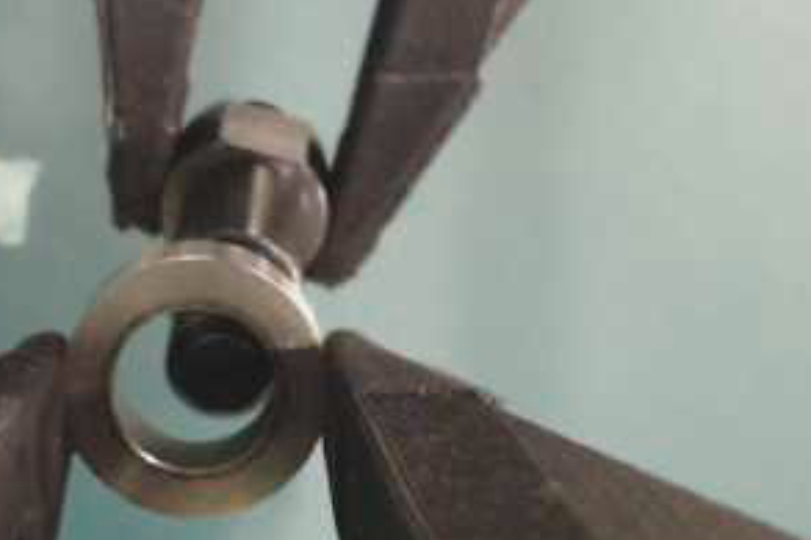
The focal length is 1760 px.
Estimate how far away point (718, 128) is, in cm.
30.1
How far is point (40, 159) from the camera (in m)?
0.25
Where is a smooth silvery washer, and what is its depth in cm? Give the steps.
Pixel: (184, 477)
Edges: (195, 242), (195, 513)
Span in the image = 513 - 242 = 271 px
True span: about 2.2 cm
Depth = focal length * true span / span in the image = 1760 * 2.2 / 271 = 14.3 cm
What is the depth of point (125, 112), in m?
0.15
